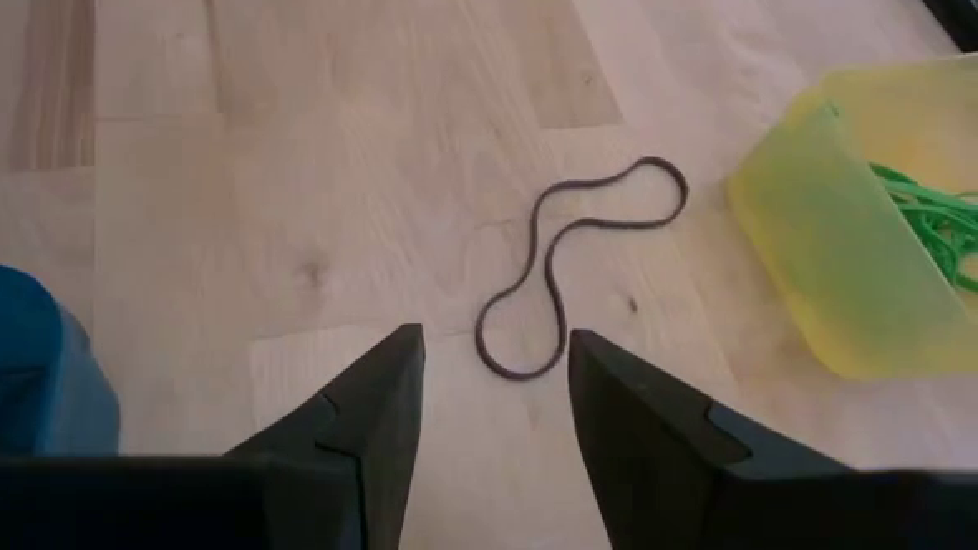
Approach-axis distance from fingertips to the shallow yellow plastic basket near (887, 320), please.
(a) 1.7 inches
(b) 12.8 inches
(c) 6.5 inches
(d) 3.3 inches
d

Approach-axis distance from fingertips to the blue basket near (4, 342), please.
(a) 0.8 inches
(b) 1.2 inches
b

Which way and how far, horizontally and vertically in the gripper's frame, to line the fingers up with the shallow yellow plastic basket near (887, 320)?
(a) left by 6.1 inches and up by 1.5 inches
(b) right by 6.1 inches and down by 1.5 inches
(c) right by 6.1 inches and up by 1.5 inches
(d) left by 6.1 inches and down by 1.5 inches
b

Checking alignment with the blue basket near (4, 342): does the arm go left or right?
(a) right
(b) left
b

